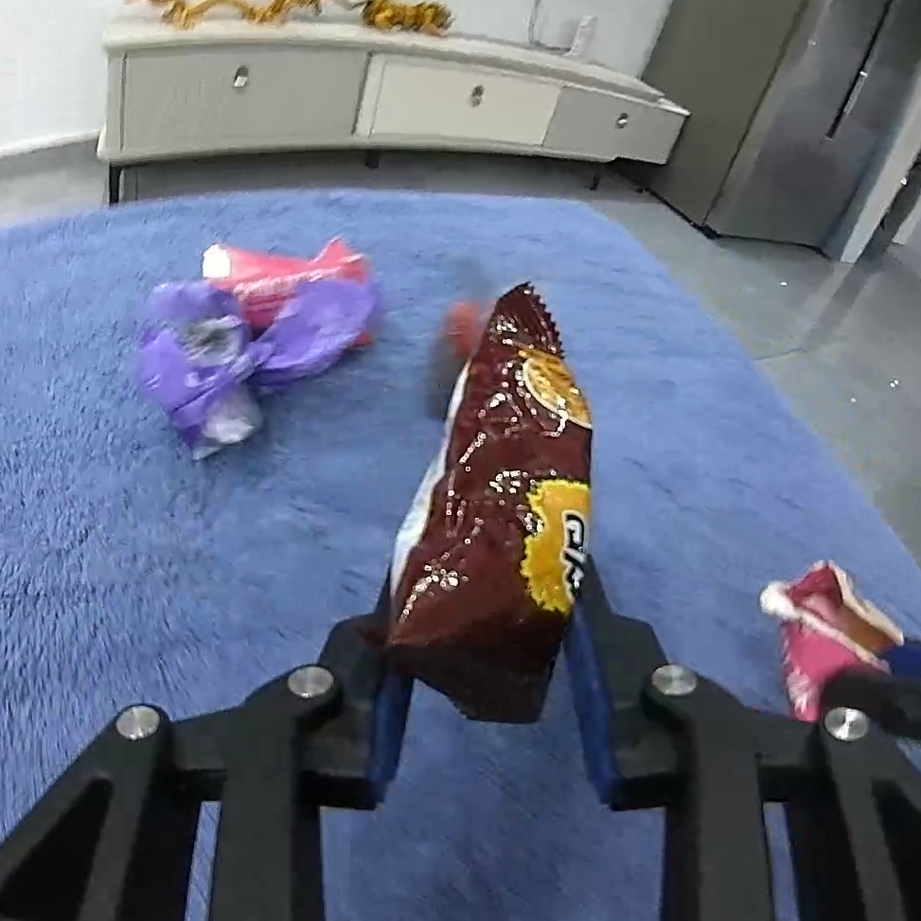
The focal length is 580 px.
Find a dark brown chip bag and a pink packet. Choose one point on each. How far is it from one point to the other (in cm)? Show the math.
Dark brown chip bag: at (512, 502), depth ≈ 11.1 cm
Pink packet: at (285, 274), depth ≈ 22.0 cm
Gap in the image plane ≈ 11.5 cm
Depth gap = 22.0 - 11.1 = 10.9 cm
Distance = √(gap in the image plane² + depth gap²) = √(11.5² + 10.9²) = 15.8 cm
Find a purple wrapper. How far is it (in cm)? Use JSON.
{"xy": [238, 350], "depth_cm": 18.7}
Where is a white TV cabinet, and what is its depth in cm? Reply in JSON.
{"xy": [370, 95], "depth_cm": 123.9}
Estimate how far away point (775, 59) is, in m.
1.431
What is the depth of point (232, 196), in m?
0.318
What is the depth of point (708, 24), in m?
1.581
